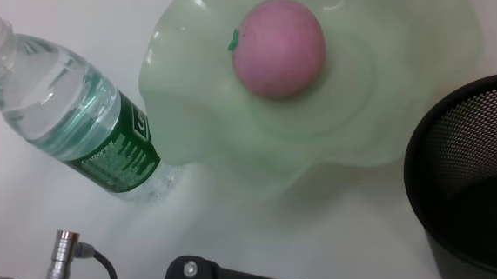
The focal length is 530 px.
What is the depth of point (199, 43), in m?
0.400
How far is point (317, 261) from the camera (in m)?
0.314
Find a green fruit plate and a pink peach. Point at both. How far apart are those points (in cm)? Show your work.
Green fruit plate: at (399, 6), depth ≈ 35.2 cm
Pink peach: at (279, 49), depth ≈ 33.5 cm
Difference in the image plane ≈ 8.6 cm
Depth difference = 35.2 − 33.5 = 1.7 cm
Distance = √(difference in the image plane² + depth difference²) = √(8.6² + 1.7²) = 8.8 cm
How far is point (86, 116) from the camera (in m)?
0.307
